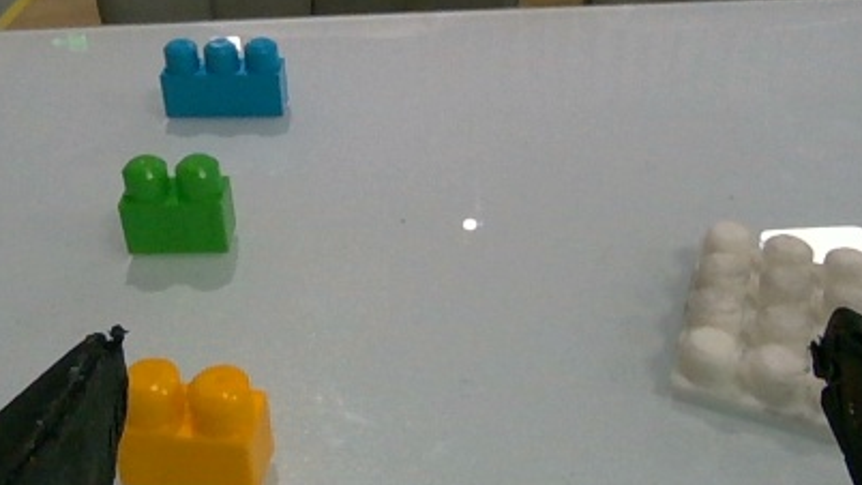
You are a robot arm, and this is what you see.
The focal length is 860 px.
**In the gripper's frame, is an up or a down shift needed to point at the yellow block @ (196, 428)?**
down

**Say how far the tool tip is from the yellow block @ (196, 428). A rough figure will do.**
30 centimetres

